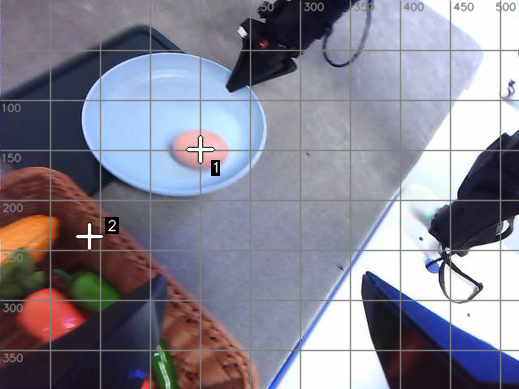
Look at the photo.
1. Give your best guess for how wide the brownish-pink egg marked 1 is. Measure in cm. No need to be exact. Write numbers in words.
Seven centimetres
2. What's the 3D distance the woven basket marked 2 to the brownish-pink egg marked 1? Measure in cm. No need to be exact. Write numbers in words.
Sixteen centimetres
